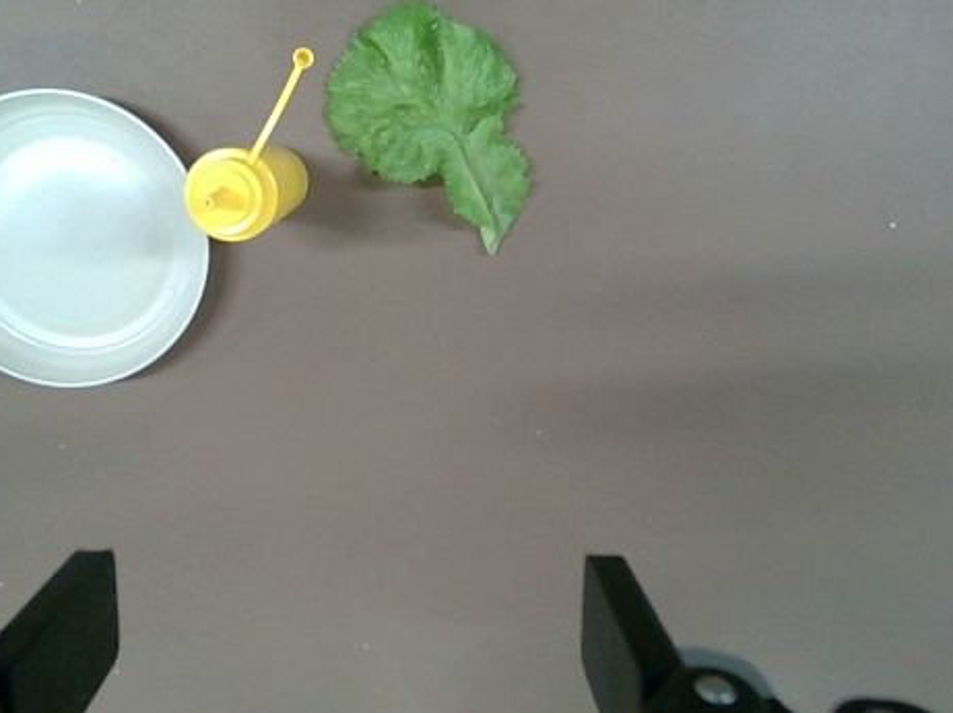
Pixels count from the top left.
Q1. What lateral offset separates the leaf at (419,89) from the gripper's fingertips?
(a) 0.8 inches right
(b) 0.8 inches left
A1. (a) 0.8 inches right

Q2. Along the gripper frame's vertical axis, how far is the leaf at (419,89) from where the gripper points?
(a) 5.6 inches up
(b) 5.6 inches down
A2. (a) 5.6 inches up

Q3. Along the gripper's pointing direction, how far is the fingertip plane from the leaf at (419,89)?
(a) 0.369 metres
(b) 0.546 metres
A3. (a) 0.369 metres

